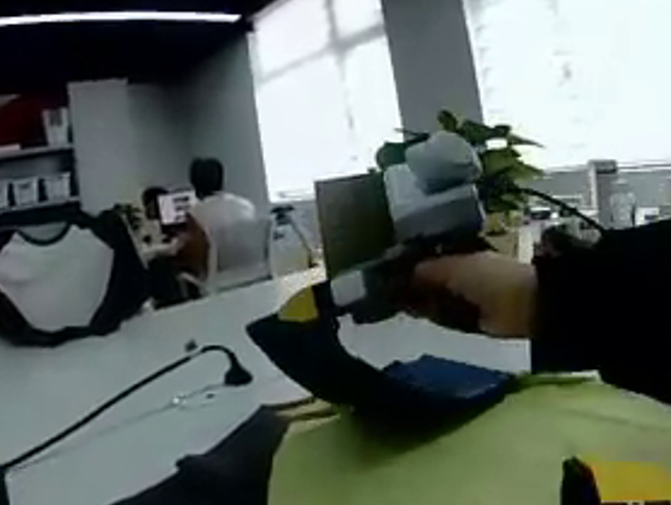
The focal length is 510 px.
Q1. What distance separates pixel (365, 238) from pixel (102, 124)?
a) 4.7 m b) 2.3 m c) 0.6 m d) 1.2 m
A1. a) 4.7 m

Q2. If I drew a straight line from pixel (220, 76) to pixel (339, 501), how long would it be?
a) 9.4 m b) 5.1 m
A2. b) 5.1 m

Q3. I'd like the distance from the camera to pixel (220, 76).
a) 2.3 m b) 4.9 m
A3. b) 4.9 m

Q4. How far off is pixel (524, 363) from whoever took this picture?
a) 0.3 m b) 0.6 m c) 1.0 m
A4. b) 0.6 m

Q5. Give the depth of pixel (638, 18) relative to the camera.
a) 1.3 m b) 0.8 m c) 2.0 m d) 3.0 m
A5. c) 2.0 m

Q6. which one is more distant pixel (365, 238) or pixel (102, 124)
a) pixel (365, 238) b) pixel (102, 124)
A6. b) pixel (102, 124)

